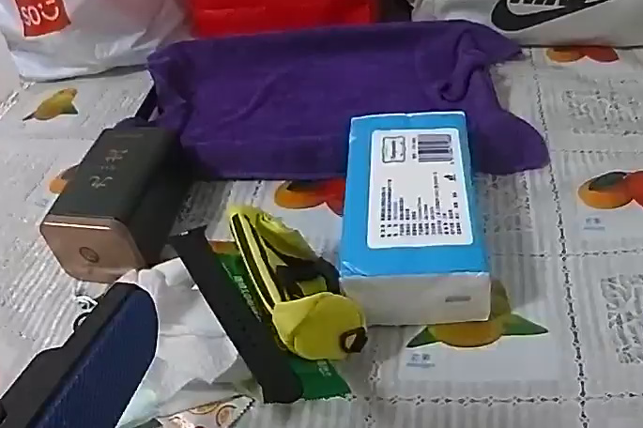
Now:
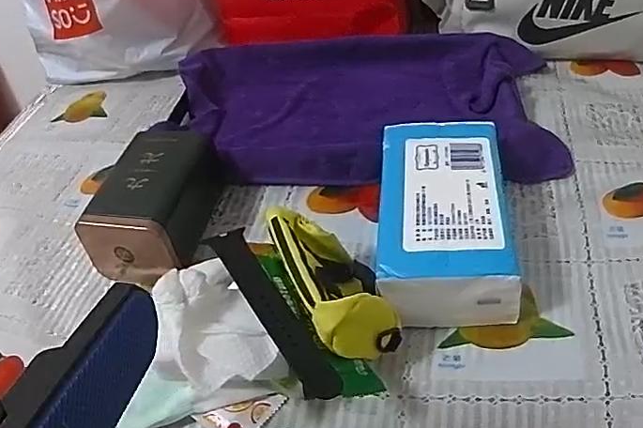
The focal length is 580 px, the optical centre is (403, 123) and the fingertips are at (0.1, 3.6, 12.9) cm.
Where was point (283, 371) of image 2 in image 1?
[244, 373]
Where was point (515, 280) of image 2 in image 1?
[485, 276]
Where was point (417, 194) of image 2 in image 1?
[382, 188]
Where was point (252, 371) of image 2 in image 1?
[211, 373]
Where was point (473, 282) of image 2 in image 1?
[441, 279]
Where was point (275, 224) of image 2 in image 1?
[235, 222]
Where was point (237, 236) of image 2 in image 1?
[197, 234]
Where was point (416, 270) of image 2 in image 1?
[381, 267]
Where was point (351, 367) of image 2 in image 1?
[314, 368]
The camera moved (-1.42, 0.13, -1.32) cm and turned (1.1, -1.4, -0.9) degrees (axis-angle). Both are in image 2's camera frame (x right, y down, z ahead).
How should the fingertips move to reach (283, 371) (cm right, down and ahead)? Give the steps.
Same point in image 1: (244, 373)
Lens distortion: too large to triangulate
Depth by eye ≈ 30.3 cm
Right of the camera ≈ -6.8 cm
Down from the camera ≈ 14.1 cm
Offset = (right, down, depth) − fingertips = (-6.8, 14.1, 30.3) − (0.1, 3.6, 12.9) = (-6.9, 10.5, 17.4) cm
Between the fingers? no
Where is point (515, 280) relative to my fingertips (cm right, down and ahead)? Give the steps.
Same point in image 1: (485, 276)
Lens distortion: too large to triangulate
Depth by eye ≈ 34.2 cm
Right of the camera ≈ 6.9 cm
Down from the camera ≈ 9.6 cm
Offset = (right, down, depth) − fingertips = (6.9, 9.6, 34.2) − (0.1, 3.6, 12.9) = (6.8, 6.0, 21.3) cm
Between the fingers? no
